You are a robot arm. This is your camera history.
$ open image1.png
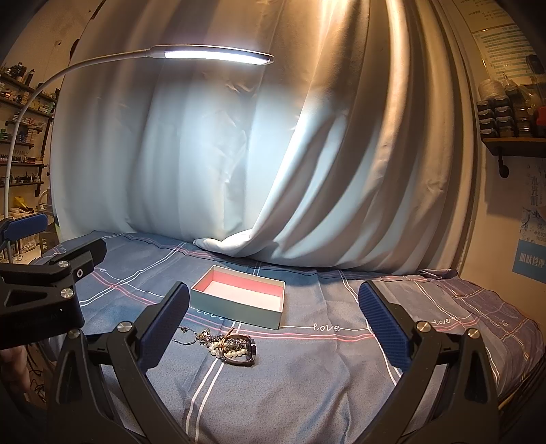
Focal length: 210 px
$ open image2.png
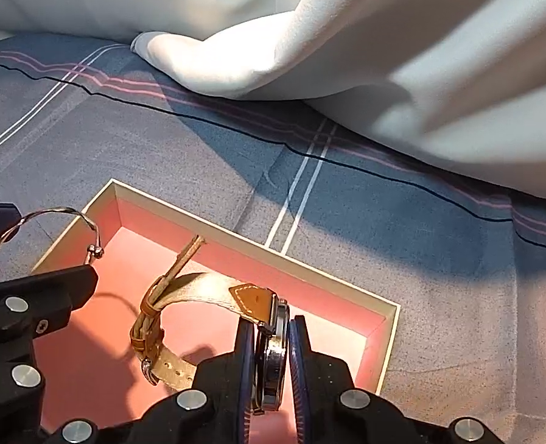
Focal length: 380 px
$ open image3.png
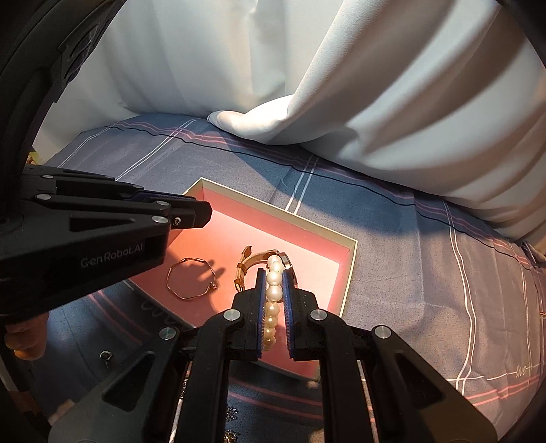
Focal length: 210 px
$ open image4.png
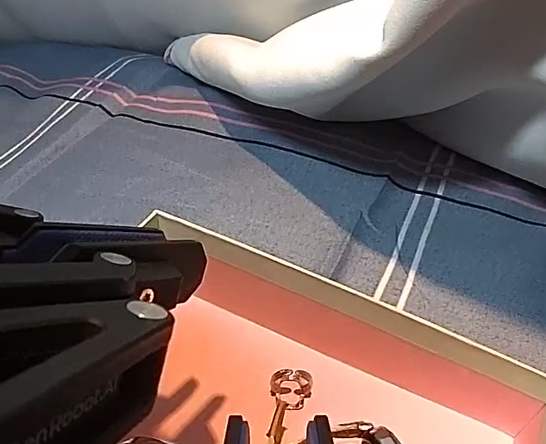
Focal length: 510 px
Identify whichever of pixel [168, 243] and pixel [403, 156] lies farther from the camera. pixel [403, 156]
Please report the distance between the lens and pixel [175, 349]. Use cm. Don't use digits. twenty-four centimetres
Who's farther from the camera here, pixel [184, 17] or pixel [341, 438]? pixel [184, 17]
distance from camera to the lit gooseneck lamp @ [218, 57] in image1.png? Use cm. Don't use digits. twenty-seven centimetres
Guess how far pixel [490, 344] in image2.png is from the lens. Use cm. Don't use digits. twenty-three centimetres
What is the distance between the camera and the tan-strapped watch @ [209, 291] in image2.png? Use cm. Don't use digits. twelve centimetres
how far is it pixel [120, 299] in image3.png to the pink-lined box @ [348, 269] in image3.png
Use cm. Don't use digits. twenty-five centimetres
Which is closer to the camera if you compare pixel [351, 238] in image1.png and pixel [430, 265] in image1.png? pixel [351, 238] in image1.png
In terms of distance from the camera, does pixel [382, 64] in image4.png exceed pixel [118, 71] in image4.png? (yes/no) no
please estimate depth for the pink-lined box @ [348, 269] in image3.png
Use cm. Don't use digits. twenty centimetres
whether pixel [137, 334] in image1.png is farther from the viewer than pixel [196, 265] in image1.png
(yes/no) no
